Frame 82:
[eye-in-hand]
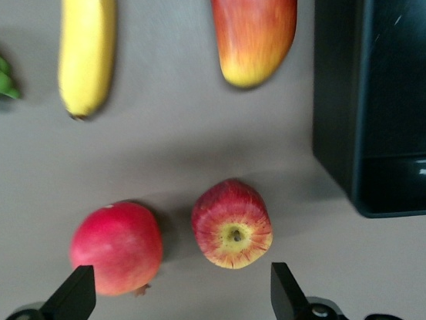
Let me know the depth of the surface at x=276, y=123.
27.5 cm

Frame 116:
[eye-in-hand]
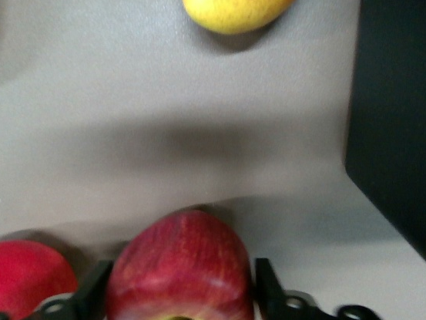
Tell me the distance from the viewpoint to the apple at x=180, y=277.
10.9 cm

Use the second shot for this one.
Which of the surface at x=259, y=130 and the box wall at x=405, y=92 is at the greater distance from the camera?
the surface at x=259, y=130

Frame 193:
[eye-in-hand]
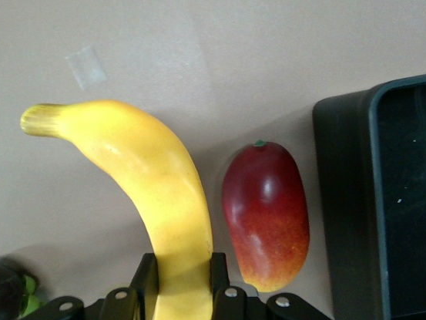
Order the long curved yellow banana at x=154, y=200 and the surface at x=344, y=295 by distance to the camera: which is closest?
the long curved yellow banana at x=154, y=200

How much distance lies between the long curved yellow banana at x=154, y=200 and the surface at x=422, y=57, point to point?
24.7 cm

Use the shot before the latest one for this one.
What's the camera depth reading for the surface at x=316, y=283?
18.7 cm

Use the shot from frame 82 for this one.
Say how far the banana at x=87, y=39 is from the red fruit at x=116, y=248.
16.1 cm

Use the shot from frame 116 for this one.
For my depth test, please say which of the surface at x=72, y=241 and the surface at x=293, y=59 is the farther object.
the surface at x=72, y=241

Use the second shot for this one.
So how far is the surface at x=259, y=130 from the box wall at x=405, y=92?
6.7 cm

